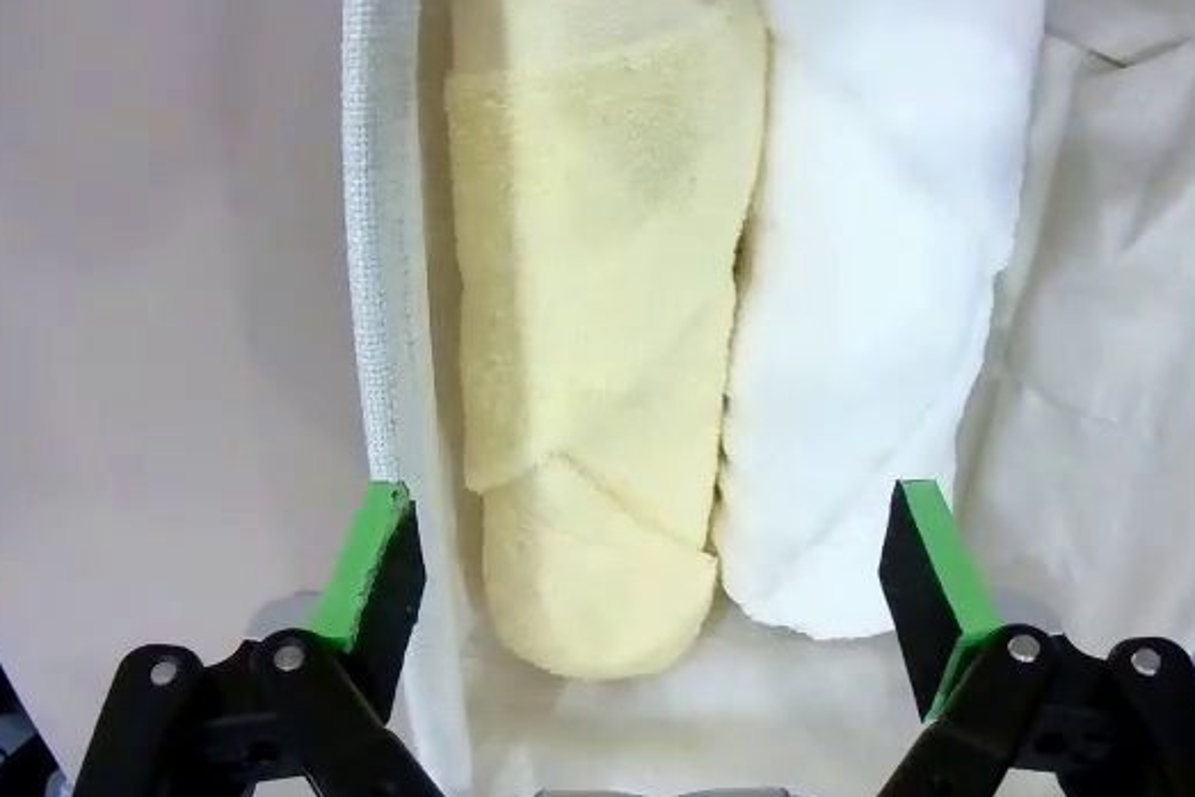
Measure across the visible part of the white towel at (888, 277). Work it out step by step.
Real size ≈ 6.5 cm
Opposite edges: (743, 271), (994, 282)
Size in pixels = √((994 − 743)² + (282 − 271)²) = 251 px
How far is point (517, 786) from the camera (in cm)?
23.1
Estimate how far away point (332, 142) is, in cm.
25.2
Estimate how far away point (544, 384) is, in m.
0.20
